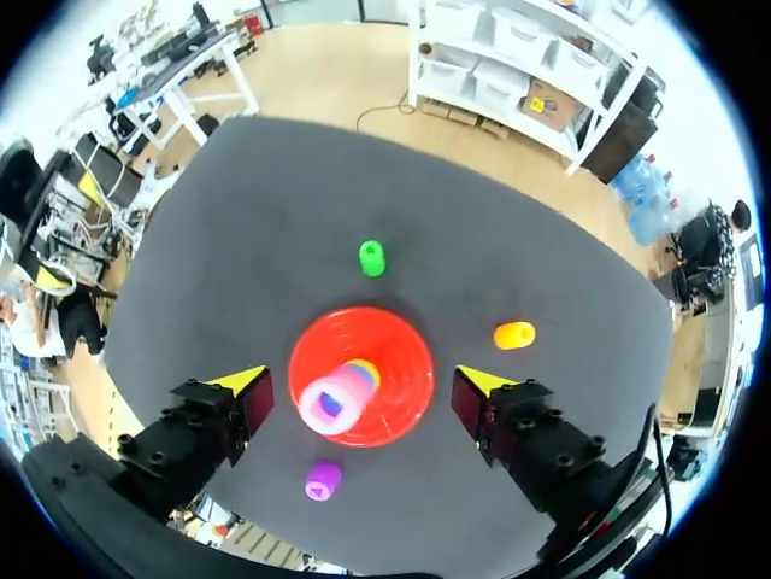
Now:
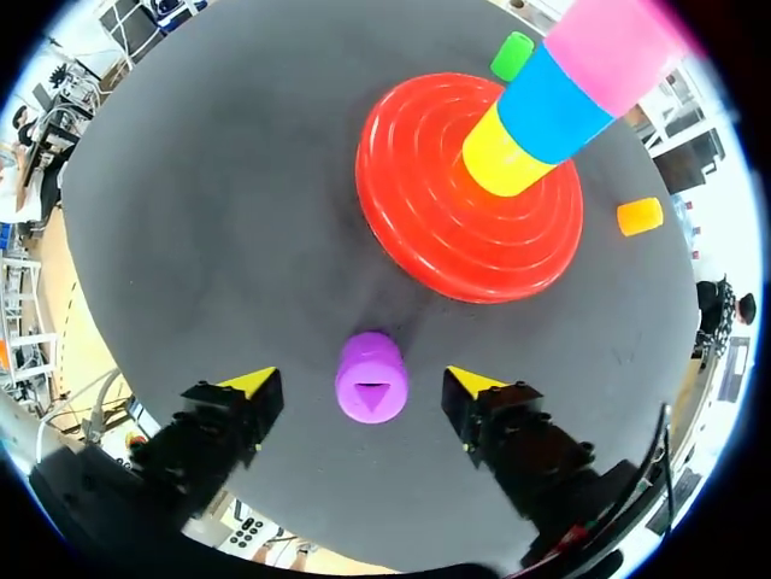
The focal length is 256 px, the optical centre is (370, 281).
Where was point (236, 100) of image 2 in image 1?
[221, 349]
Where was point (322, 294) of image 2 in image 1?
[302, 451]
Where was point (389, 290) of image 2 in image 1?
[329, 446]
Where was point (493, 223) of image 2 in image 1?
[362, 417]
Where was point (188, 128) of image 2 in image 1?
[201, 366]
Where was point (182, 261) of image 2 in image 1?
hidden
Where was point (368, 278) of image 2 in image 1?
[318, 442]
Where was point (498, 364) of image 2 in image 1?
[398, 467]
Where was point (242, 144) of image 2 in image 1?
hidden
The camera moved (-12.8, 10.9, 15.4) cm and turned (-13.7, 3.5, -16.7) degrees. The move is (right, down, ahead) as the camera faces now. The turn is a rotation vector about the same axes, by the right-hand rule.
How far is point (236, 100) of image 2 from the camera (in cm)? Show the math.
Match in image 1: (221, 349)
Lens distortion: too large to triangulate
Estimated depth ≈ 15.3 cm
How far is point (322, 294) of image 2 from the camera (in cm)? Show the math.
Match in image 1: (302, 451)
Lens distortion: too large to triangulate
Estimated depth ≈ 15.1 cm
